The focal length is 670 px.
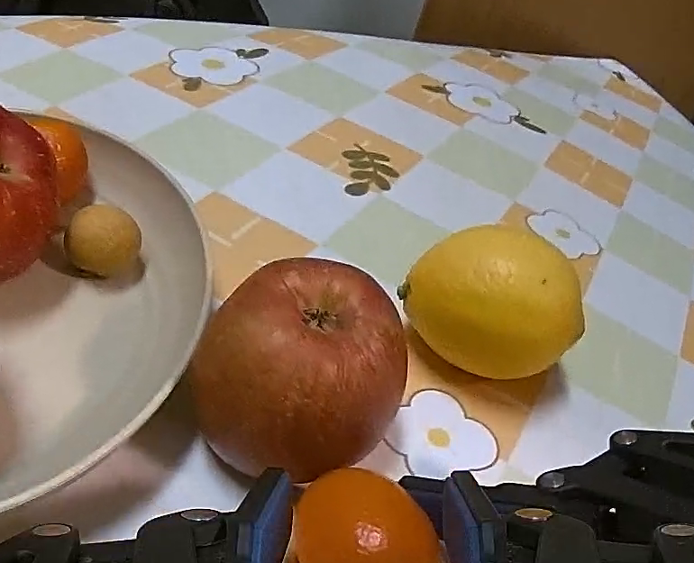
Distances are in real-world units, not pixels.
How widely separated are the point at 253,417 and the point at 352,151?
208 mm

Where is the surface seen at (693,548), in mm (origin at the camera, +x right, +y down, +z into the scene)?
(52, 39, 85)

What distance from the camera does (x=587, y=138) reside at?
44.4 centimetres

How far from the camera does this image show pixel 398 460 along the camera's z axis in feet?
0.70

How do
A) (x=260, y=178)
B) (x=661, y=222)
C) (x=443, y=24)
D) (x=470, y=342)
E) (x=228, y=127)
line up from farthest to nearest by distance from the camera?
(x=443, y=24)
(x=661, y=222)
(x=228, y=127)
(x=260, y=178)
(x=470, y=342)

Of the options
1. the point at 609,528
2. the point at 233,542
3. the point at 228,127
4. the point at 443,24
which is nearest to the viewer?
the point at 233,542

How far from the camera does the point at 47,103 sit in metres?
0.32

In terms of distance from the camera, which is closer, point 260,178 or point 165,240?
point 165,240

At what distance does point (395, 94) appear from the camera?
418 mm

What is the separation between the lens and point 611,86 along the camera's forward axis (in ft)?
1.82

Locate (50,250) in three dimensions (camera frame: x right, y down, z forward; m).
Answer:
(-0.111, -0.013, 0.236)

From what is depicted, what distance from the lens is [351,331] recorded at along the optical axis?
17.9cm

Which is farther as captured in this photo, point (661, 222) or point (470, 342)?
point (661, 222)

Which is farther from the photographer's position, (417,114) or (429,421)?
(417,114)

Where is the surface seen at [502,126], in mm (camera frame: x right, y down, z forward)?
(99, -101, 420)

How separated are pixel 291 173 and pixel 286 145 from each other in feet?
0.08

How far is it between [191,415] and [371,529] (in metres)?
0.08

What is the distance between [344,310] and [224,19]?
0.94 m

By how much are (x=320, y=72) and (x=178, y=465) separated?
11.48 inches

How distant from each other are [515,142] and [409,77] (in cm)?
8.8

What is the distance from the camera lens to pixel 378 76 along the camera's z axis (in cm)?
43.3

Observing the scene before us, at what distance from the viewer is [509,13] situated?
61.8 cm

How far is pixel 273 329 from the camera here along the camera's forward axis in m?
0.17
